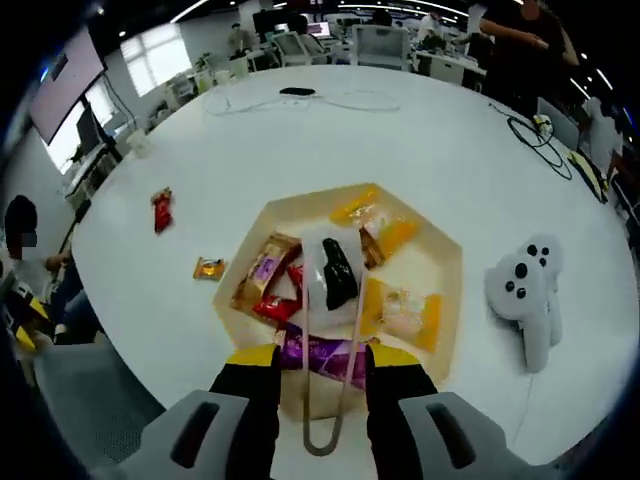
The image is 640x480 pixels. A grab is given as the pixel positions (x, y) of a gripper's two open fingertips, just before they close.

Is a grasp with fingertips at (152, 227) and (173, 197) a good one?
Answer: No

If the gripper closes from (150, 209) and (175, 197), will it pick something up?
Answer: Yes

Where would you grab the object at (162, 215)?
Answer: [[152, 219], [174, 203]]

